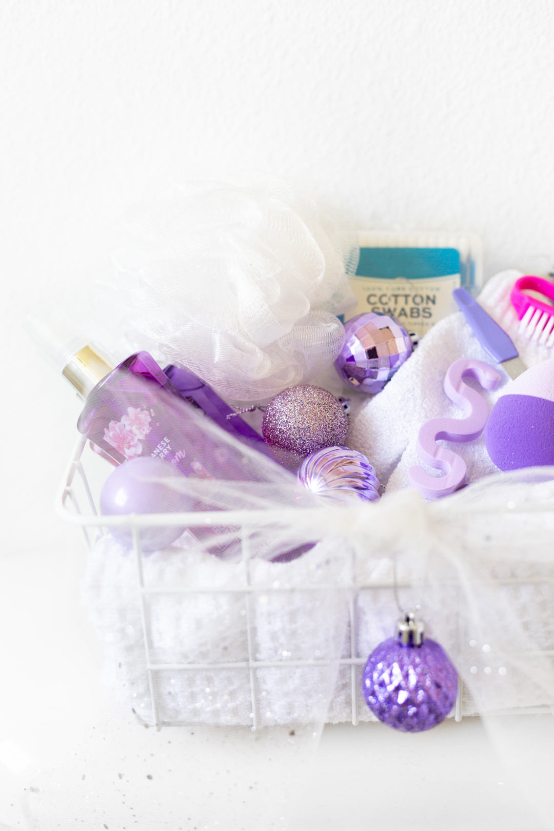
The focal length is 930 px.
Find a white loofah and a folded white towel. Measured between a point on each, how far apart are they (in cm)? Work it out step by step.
White loofah: at (237, 286), depth: about 48.1 cm
Folded white towel: at (429, 395), depth: about 50.3 cm
Difference across the image: about 11.7 cm
Depth difference = 50.3 - 48.1 = 2.2 cm
Total distance = sqrt(difference across the image^2 + depth difference^2) = sqrt(11.7^2 + 2.2^2) = 11.9 cm
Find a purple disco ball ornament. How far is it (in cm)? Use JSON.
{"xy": [410, 679], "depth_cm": 38.4}
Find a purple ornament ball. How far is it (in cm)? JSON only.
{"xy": [143, 499], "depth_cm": 41.1}
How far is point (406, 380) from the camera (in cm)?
50.3
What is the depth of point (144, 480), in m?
0.411
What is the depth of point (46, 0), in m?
0.525
